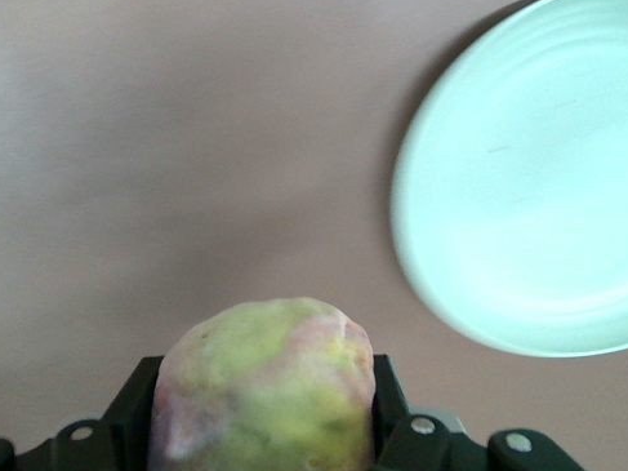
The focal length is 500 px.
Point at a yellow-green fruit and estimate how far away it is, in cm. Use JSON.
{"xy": [264, 389], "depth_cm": 11.9}
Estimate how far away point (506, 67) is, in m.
0.272
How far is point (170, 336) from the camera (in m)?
0.347
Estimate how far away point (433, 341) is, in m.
0.346
